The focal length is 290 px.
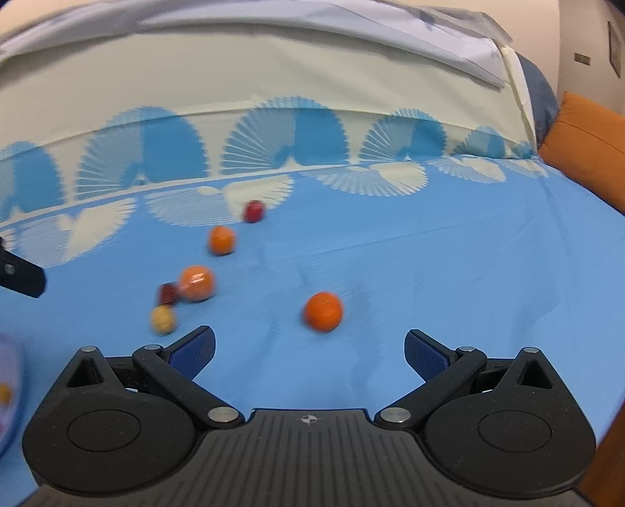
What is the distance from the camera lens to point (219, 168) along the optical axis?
0.522 meters

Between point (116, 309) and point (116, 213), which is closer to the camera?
point (116, 309)

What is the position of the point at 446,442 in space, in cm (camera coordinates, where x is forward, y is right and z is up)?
(4.5, 2.7, -3.6)

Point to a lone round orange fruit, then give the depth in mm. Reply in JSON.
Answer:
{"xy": [324, 311], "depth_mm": 256}

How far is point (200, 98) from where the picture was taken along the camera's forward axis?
17.92 inches

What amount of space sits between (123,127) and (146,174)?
10.8 centimetres

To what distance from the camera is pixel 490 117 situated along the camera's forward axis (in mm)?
695

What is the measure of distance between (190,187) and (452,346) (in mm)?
494

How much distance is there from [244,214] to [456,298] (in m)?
0.304

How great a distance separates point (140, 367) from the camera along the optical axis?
0.242 feet

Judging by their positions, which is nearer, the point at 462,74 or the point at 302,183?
the point at 302,183

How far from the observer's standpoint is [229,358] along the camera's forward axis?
235mm

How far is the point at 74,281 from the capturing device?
30.6 centimetres

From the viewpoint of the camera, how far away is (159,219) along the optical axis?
426mm

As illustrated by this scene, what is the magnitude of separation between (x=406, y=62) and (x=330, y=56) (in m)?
0.202

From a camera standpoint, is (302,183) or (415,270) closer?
(415,270)

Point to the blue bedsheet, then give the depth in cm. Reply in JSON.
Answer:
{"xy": [429, 273], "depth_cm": 32.8}

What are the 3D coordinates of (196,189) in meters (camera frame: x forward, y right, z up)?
(0.501, -0.211, 0.133)

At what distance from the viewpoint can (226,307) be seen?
0.933 feet
